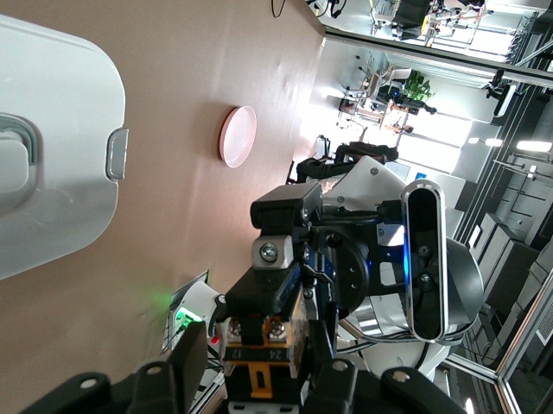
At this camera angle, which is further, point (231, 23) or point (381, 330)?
point (231, 23)

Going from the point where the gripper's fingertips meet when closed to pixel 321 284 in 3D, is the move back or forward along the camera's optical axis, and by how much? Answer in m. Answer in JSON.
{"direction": "forward", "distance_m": 0.033}

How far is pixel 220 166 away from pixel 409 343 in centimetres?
64.9

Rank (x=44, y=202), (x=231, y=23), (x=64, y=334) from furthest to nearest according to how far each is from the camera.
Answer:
1. (x=231, y=23)
2. (x=64, y=334)
3. (x=44, y=202)

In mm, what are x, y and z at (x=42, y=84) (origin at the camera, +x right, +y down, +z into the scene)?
(-208, -112, 292)

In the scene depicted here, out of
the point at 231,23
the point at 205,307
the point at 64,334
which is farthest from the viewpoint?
the point at 205,307

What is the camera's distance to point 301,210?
15.6cm

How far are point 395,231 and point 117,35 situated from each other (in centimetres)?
51.4

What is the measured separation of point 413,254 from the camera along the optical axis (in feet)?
0.76

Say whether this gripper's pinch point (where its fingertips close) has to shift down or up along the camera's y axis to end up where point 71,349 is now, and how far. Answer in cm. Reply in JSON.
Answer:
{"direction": "down", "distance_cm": 20.7}

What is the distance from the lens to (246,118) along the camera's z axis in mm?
918

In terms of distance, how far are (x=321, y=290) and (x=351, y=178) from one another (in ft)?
0.37

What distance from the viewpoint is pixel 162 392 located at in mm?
98

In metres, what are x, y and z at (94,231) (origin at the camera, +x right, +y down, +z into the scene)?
(-0.218, 0.025, 0.393)

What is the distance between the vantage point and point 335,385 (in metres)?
0.10

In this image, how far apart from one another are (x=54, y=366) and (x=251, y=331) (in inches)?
26.89

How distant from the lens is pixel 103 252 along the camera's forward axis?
0.63 m

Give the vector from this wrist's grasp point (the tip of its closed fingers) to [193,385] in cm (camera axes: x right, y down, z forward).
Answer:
(-2.5, 0.9, -2.8)

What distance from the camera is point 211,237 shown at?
1.01 metres

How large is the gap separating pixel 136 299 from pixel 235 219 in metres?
0.43

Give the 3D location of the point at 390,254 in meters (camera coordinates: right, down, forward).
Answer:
(0.086, 0.034, 0.260)

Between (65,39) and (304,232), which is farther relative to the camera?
(65,39)

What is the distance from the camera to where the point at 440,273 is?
0.23 metres

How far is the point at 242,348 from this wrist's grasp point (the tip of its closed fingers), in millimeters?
45

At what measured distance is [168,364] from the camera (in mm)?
120

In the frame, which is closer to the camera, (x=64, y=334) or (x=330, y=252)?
(x=330, y=252)

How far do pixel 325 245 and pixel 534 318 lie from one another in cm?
132.3
